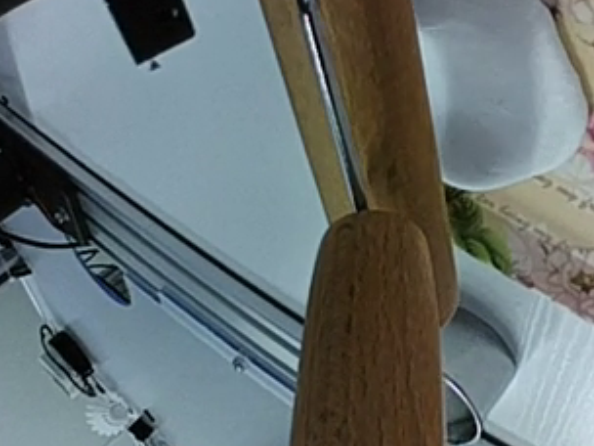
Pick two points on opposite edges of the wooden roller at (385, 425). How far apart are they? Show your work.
Actual span: about 2.2 cm
Edges: (294, 425), (442, 425)
Span in the image = 442 - 294 = 148 px
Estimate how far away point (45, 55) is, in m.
0.429
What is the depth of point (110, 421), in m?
0.824
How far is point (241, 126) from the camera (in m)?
0.317
